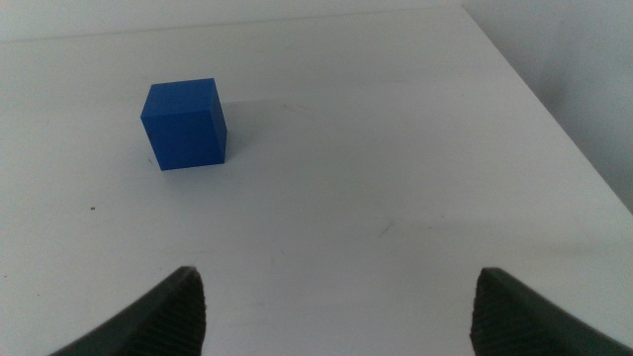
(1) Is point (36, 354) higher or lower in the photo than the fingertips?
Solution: Lower
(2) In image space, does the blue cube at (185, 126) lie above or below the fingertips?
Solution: Above
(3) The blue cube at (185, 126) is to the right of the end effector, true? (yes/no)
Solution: No
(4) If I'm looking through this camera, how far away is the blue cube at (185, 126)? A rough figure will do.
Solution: 34 centimeters
